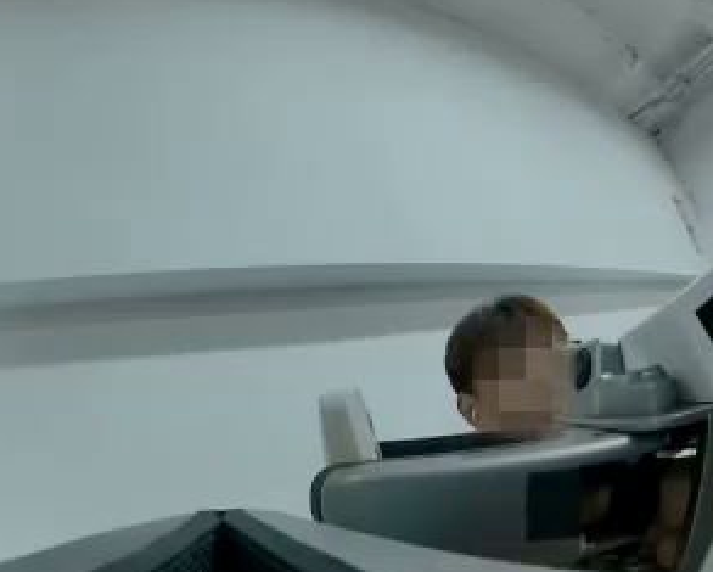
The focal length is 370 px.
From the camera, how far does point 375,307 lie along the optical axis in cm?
115.1

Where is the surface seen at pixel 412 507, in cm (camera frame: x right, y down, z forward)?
(2.0, 6.2, 9.9)

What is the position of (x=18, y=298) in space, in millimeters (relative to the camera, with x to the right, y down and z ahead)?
(-728, 6, 579)

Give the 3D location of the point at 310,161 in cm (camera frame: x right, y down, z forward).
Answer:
(-11.4, -34.5, 101.8)

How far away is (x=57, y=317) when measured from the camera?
2.196 ft

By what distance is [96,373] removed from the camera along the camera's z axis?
0.673 m

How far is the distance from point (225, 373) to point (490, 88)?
1817 mm

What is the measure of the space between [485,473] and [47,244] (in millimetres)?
838

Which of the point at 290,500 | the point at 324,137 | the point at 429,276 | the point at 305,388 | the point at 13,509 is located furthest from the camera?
the point at 429,276

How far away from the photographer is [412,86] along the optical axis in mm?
1455

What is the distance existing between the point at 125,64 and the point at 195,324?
0.815m

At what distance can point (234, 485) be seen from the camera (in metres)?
0.742

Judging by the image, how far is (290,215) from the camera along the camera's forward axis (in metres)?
0.914

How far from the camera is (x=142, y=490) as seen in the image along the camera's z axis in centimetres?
62.9

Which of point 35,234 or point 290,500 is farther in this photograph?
point 290,500

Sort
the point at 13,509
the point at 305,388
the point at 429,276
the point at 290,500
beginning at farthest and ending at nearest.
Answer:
the point at 429,276, the point at 305,388, the point at 290,500, the point at 13,509

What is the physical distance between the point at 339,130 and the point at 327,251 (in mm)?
443

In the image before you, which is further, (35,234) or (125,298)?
(125,298)

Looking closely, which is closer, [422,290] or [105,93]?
[105,93]

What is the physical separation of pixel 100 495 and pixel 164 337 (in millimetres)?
408

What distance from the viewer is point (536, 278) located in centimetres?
155.1

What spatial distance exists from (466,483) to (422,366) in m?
1.087

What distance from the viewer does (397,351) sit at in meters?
1.129
